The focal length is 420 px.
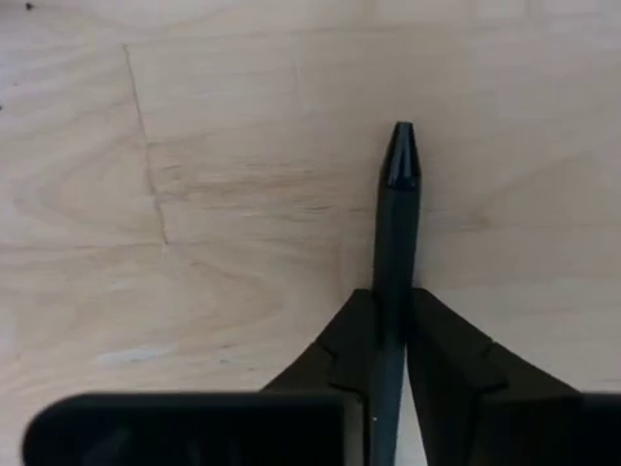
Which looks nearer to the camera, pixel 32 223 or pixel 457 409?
pixel 457 409

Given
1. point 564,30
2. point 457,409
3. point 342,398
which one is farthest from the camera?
point 564,30

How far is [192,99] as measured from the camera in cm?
9.9

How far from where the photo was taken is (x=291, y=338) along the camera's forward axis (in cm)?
11.6

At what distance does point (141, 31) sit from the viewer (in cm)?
9.5

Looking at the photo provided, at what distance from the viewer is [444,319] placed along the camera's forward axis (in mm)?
83

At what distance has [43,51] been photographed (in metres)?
0.10

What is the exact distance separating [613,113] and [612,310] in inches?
2.02

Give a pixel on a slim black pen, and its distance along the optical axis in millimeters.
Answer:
(392,233), 92 millimeters

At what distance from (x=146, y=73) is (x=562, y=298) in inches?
4.59

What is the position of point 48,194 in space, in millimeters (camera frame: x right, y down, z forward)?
(-65, -10, 110)

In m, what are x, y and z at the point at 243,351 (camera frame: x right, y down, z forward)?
(-0.018, 0.033, 0.119)

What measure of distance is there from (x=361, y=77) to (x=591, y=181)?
0.198 ft

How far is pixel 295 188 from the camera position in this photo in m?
0.10

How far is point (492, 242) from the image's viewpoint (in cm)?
10.2

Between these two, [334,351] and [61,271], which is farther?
[61,271]

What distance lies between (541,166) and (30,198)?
126 mm

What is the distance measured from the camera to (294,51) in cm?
9.3
